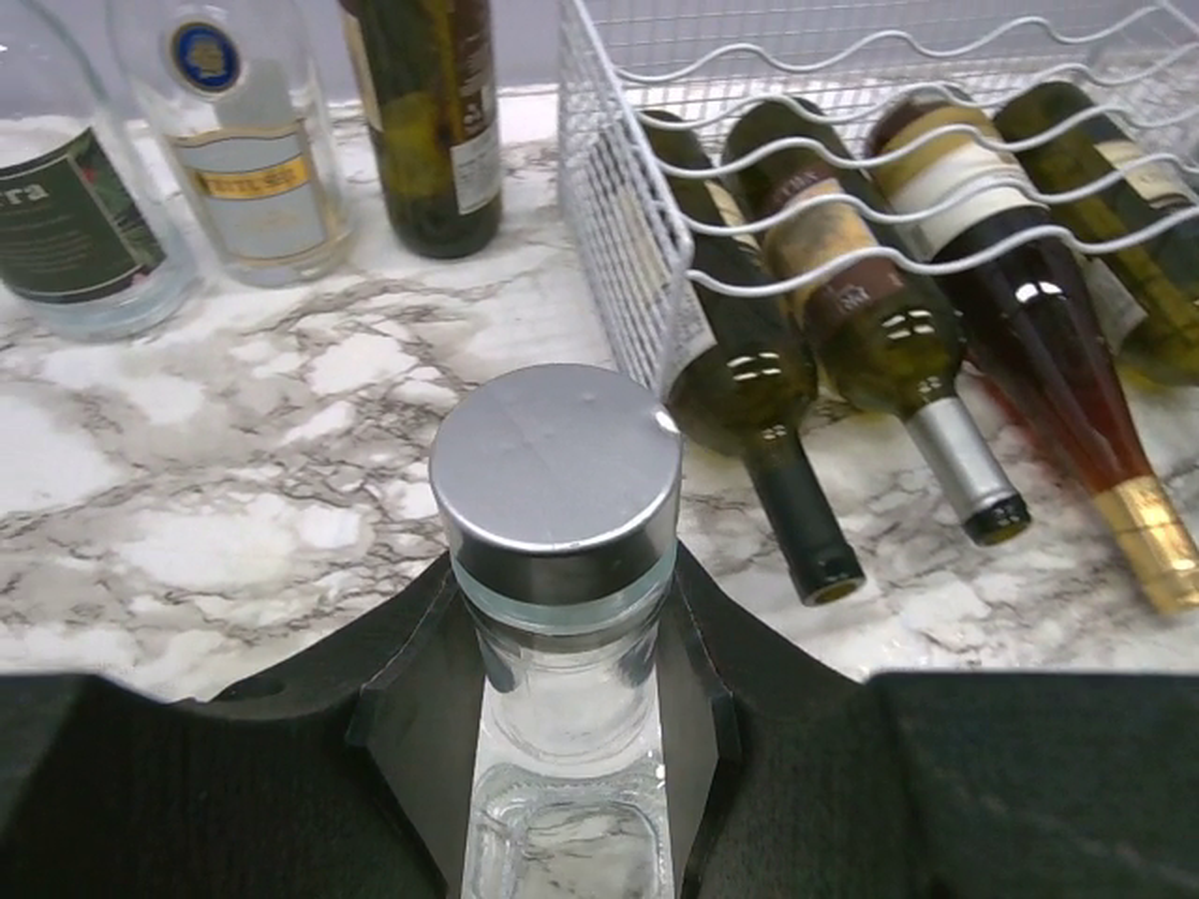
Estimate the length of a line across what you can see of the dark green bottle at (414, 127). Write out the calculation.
Real span ≈ 6.9 cm
Edges: (370, 131), (497, 121)
Apparent span = √((497 − 370)² + (131 − 121)²) = 127 px
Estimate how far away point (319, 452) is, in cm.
38.3
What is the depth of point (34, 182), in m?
0.327
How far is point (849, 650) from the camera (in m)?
0.344
